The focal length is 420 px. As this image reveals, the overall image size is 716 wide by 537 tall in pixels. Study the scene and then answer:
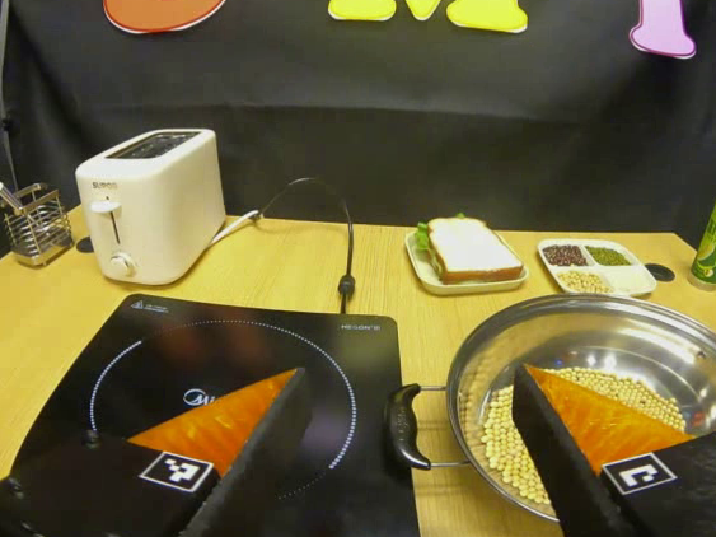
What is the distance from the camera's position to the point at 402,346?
38.0cm

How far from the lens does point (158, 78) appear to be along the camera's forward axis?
0.588 metres

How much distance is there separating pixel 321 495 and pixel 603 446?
0.154m

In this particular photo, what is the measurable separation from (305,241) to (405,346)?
0.263 meters

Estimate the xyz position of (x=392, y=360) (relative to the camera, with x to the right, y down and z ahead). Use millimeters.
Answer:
(23, 77, 292)

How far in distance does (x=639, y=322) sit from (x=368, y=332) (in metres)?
0.243

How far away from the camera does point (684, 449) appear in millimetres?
66

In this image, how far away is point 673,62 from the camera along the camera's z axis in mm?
500

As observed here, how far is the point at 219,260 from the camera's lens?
0.515m

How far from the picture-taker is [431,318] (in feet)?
1.374

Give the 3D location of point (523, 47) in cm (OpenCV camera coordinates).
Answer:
(27.3, -42.1, 55.1)

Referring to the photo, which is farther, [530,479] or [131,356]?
[131,356]

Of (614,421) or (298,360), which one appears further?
(298,360)

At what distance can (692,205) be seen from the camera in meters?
0.634

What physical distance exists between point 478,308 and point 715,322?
0.307 meters

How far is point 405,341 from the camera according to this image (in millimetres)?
387

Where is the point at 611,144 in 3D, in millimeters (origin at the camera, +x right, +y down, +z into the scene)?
(464, -247, 609)

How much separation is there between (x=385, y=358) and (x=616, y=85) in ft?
2.207

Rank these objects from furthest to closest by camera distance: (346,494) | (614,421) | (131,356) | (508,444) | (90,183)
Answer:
(90,183)
(131,356)
(508,444)
(346,494)
(614,421)

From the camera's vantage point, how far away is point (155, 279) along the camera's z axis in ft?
1.423

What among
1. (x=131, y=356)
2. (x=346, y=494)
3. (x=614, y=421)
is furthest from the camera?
(x=131, y=356)

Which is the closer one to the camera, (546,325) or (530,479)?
(530,479)

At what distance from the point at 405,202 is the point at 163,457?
67.6cm
